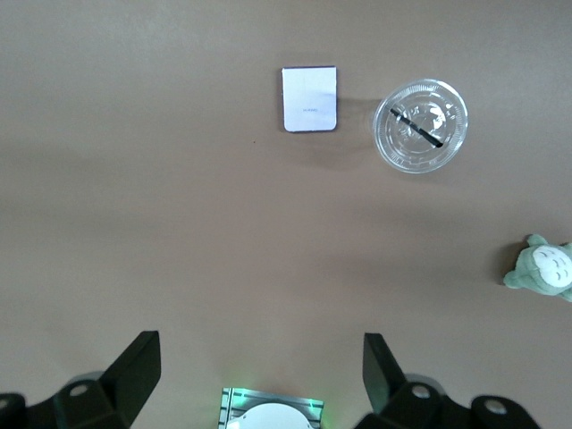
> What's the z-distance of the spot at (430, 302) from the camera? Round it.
Maybe 23 inches.
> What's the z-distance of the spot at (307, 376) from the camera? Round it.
Maybe 25 inches.
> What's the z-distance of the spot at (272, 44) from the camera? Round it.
Maybe 19 inches.
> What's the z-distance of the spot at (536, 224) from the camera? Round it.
Maybe 21 inches.
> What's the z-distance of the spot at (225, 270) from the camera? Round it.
Maybe 23 inches.
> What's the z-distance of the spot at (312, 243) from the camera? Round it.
Maybe 22 inches.
